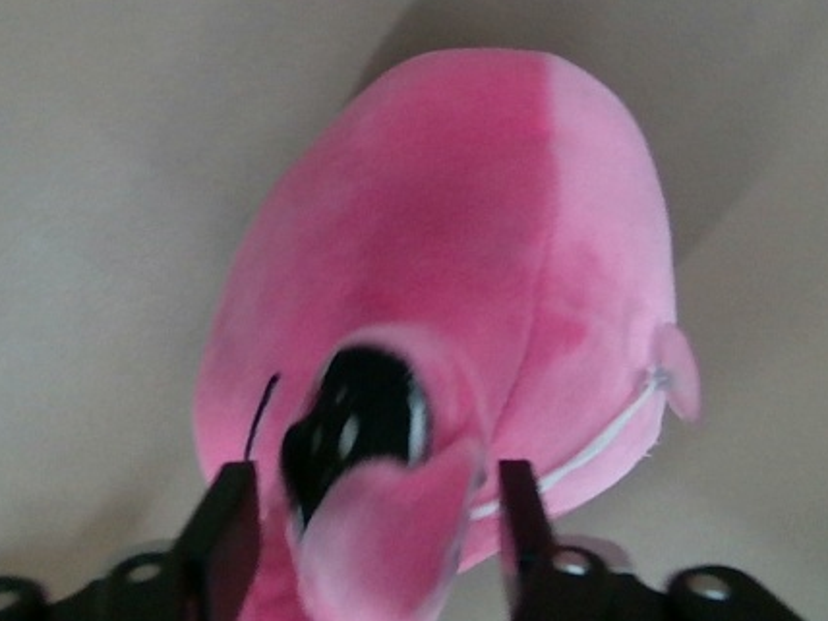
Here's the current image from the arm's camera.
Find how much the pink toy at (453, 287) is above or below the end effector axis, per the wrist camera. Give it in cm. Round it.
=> 4 cm up.
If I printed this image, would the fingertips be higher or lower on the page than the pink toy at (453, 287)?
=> Lower.
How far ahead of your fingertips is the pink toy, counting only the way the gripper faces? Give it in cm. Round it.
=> 1 cm.
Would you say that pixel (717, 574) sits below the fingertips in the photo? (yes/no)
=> Yes.
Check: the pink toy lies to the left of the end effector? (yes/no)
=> No.
